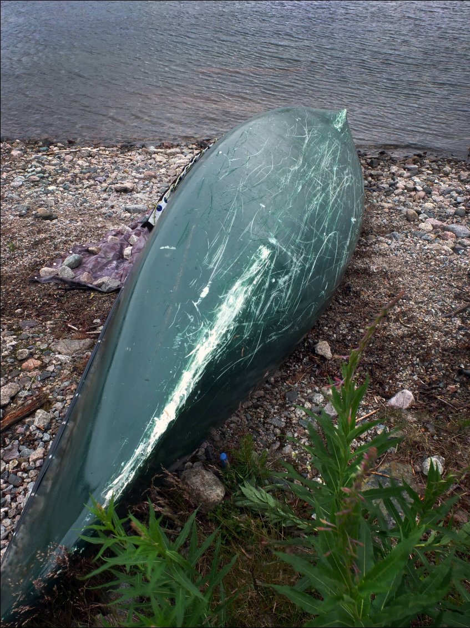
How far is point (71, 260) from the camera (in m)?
3.732
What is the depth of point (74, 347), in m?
3.012
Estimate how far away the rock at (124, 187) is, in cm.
495.7
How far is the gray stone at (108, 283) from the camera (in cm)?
350.6
